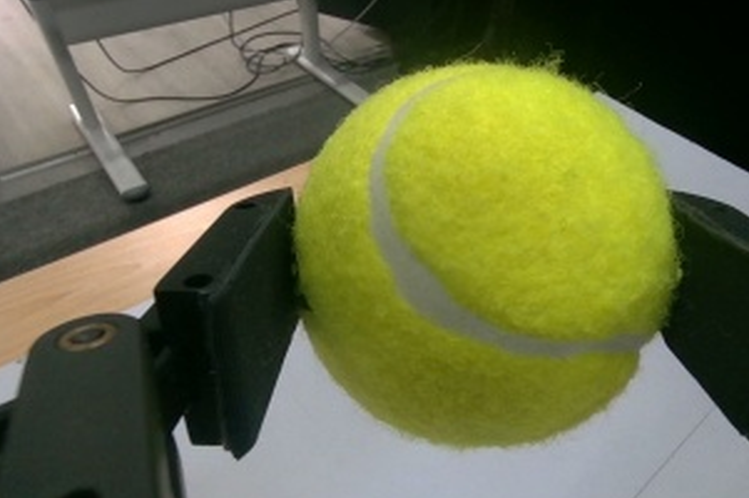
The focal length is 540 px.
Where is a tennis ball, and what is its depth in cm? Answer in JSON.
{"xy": [486, 247], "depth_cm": 8.3}
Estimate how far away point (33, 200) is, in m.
1.423
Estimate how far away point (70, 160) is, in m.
1.549
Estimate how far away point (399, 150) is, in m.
0.087
